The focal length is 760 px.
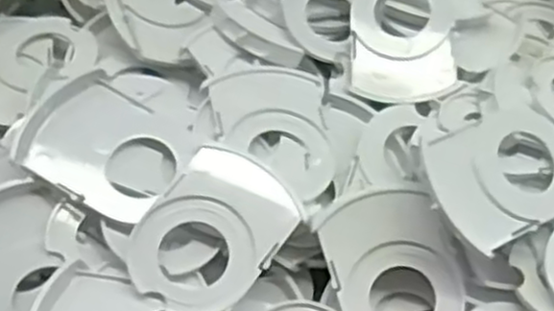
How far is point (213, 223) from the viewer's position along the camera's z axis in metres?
0.331

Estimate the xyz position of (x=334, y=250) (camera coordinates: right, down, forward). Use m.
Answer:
(0.025, 0.042, 0.334)

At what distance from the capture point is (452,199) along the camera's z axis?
318 mm

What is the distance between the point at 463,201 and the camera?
1.047 ft

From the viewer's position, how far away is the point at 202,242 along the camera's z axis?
340mm

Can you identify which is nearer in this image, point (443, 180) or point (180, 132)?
point (443, 180)

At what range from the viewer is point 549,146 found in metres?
0.342

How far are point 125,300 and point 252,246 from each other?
56 mm

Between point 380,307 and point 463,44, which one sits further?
point 463,44

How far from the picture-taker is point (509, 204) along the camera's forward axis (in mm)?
325

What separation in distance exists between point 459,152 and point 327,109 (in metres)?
0.079

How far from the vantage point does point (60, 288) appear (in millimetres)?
318

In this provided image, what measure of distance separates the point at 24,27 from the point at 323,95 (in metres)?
0.174

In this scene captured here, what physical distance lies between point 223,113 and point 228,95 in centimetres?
1.1

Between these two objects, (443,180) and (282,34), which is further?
(282,34)

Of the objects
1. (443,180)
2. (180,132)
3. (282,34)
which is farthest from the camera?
(282,34)

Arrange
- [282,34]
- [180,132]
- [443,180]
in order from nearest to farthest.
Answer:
1. [443,180]
2. [180,132]
3. [282,34]

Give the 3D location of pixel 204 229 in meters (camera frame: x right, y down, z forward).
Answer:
(-0.032, 0.033, 0.338)

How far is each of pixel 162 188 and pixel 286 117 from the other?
72 mm

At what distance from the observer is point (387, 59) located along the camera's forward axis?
1.285ft

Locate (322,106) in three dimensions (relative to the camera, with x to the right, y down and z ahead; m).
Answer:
(0.023, -0.025, 0.380)

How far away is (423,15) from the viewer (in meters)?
0.399

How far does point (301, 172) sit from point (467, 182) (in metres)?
0.077
